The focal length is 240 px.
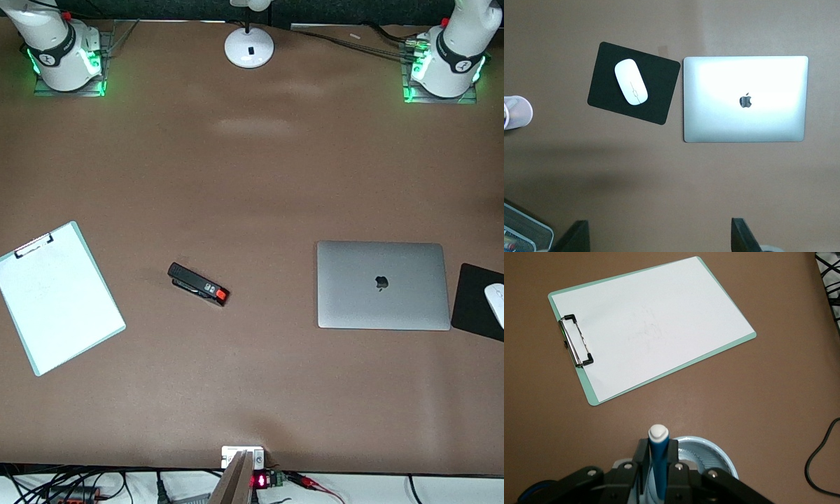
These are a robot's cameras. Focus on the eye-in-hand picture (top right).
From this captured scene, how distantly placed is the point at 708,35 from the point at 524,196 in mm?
641

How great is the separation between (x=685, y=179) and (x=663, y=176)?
0.06m

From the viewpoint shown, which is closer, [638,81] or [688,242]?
[638,81]

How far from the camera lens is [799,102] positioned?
0.59 meters

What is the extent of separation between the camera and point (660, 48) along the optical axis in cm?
59.5

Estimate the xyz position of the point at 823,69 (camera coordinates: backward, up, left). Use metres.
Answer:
(-0.584, 0.138, -0.371)

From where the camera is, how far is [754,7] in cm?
57.6

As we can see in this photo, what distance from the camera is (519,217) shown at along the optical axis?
24.36 inches

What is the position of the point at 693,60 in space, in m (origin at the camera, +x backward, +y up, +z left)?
(-0.590, 0.159, -0.052)

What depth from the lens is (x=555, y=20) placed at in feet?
1.96

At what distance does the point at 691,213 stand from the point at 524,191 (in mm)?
455

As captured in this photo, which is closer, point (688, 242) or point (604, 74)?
point (604, 74)

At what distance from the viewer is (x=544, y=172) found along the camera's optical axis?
64.2 centimetres

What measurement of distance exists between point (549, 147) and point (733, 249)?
2.001ft

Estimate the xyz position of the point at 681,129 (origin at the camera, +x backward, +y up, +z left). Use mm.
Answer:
(-615, -9, -24)

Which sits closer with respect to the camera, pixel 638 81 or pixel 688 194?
pixel 638 81

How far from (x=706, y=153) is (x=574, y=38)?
1.425 ft

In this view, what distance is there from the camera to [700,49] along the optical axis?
1.941 feet

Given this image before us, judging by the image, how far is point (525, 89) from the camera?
620 mm

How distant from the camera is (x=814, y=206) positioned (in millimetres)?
621

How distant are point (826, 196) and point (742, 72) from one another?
1.287ft
